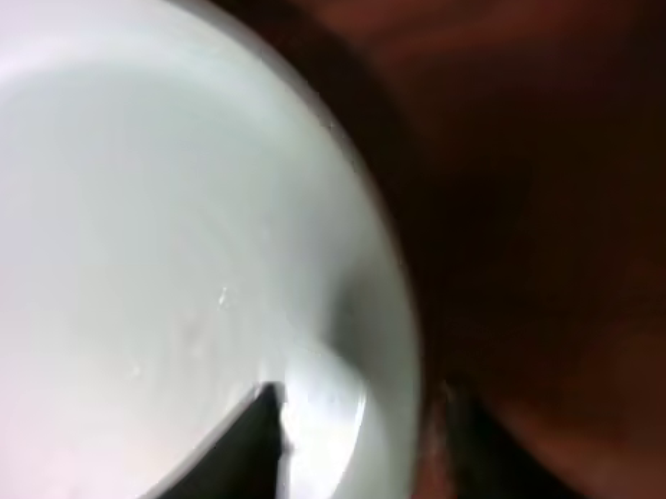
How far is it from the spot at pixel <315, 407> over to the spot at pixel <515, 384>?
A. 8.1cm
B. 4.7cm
B
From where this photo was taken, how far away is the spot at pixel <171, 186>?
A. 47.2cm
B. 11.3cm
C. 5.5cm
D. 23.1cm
B
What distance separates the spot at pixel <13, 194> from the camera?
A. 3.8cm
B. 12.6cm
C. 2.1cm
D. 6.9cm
B
